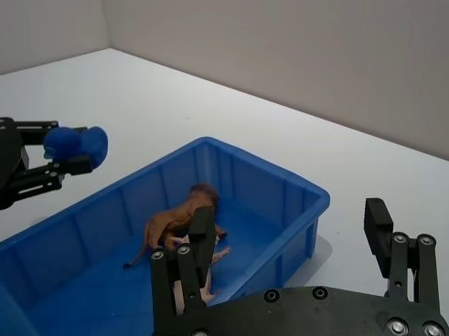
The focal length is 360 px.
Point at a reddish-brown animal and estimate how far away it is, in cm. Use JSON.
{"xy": [162, 227], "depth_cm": 36.1}
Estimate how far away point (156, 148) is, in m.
0.545
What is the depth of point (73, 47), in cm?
86.5
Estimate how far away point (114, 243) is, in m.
0.362
